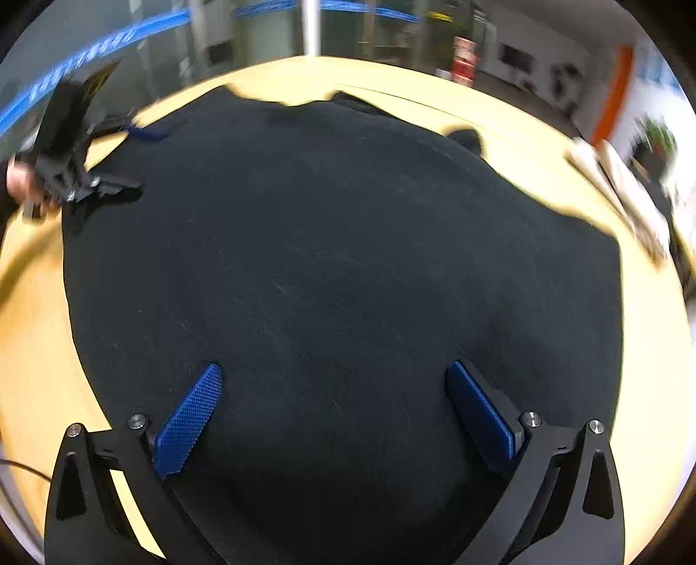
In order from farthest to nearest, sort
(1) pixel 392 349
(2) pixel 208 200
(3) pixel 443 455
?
(2) pixel 208 200
(1) pixel 392 349
(3) pixel 443 455

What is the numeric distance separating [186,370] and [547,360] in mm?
178

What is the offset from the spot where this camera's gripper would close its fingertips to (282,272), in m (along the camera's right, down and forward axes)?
(-0.027, -0.044, 0.004)

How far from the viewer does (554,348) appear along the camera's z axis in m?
0.11

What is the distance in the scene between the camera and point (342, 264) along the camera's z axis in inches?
5.32

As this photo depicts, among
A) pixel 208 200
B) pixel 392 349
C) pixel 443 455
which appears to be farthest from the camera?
pixel 208 200

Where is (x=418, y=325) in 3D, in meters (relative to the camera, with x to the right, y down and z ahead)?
(0.039, 0.018, 0.119)

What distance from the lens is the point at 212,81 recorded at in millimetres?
511

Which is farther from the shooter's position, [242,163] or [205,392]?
[242,163]

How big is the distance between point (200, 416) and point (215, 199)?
14.0 centimetres

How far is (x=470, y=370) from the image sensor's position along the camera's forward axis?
0.10 meters

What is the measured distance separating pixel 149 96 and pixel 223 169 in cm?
183.3

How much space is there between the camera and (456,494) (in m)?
0.08

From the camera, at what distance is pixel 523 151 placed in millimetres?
277

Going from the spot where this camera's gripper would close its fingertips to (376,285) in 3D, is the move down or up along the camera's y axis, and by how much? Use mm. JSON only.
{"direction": "up", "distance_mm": 38}

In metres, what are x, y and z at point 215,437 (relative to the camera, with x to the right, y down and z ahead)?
(-0.048, 0.061, 0.090)

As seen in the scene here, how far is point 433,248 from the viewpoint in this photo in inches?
5.59

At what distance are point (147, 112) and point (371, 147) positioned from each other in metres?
0.61

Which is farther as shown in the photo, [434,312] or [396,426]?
[434,312]

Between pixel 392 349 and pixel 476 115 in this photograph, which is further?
pixel 476 115

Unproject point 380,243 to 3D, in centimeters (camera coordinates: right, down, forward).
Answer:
(2.5, -2.4, 14.3)

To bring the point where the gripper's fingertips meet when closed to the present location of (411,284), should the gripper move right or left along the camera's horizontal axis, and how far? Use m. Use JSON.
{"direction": "right", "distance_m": 0.037}

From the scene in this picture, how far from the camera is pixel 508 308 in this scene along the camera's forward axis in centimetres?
12.2

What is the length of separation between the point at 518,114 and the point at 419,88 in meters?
0.25

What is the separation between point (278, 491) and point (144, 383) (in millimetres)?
78

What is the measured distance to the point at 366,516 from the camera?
0.07m

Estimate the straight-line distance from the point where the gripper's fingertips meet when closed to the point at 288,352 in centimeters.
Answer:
2.8
